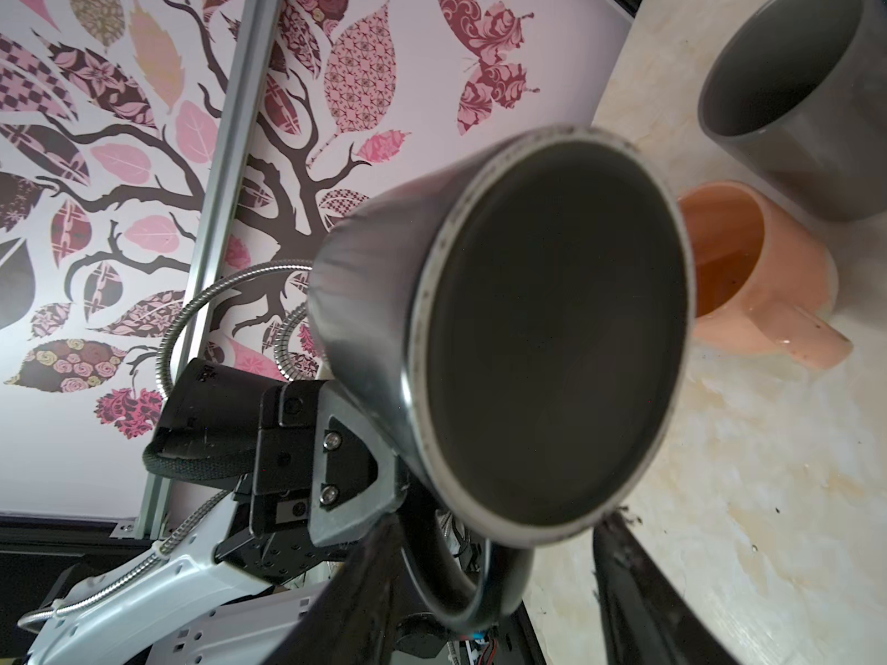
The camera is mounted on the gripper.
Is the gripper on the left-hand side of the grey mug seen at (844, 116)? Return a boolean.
true
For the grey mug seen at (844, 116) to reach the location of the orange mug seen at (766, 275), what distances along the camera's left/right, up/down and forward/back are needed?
left 2.5 cm, then down 6.9 cm, then forward 1.6 cm
